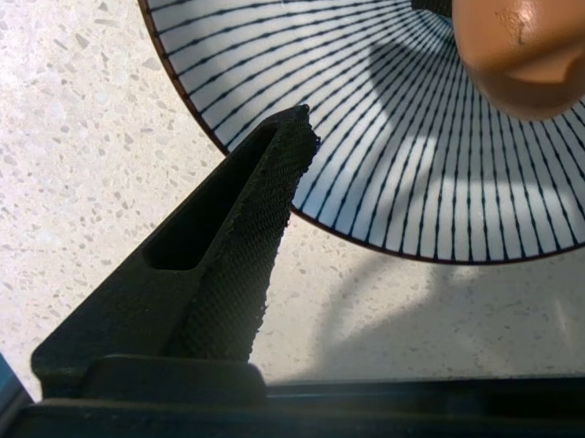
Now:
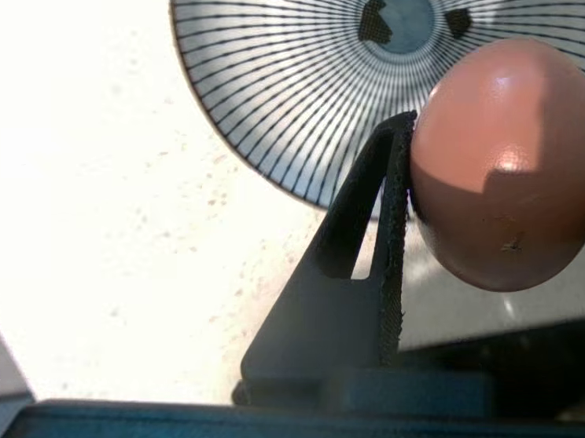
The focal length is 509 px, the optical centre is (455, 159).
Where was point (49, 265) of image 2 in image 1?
[17, 244]
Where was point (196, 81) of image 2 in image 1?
[170, 51]
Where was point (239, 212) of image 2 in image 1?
hidden
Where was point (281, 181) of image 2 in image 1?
hidden
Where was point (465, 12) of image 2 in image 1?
out of view
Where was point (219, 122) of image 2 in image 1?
[208, 108]
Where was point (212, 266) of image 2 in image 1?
hidden
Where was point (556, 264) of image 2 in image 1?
on the gripper
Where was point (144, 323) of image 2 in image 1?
hidden
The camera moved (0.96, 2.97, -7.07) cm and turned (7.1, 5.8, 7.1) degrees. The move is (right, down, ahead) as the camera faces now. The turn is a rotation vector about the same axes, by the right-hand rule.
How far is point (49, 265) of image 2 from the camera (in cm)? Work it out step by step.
In image 1: (17, 244)
Lens distortion: small
Without the rotation = (17, 244) rotated by (-7.1, -5.8, -7.1) degrees = (-81, 388)
Disparity in x = -81 - 49 = -130 px
Pixels from centre = -81 - 455 = -536 px
Depth = (focal length * move right - pixels from centre * move ahead) / disparity = (509 * 0.96 - (-536) * (-7.07)) / (-130) = (488.64 - 3789.52) / (-130) = -3300.88 / (-130) = 25.4 cm
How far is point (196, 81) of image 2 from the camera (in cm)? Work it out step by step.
In image 1: (170, 51)
Lens distortion: small
Without the rotation = (170, 51) rotated by (-7.1, -5.8, -7.1) degrees = (95, 151)
Disparity in x = 95 - 196 = -101 px
Pixels from centre = 95 - 455 = -360 px
Depth = (focal length * move right - pixels from centre * move ahead) / disparity = (509 * 0.96 - (-360) * (-7.07)) / (-101) = (488.64 - 2545.2) / (-101) = -2056.56 / (-101) = 20.4 cm
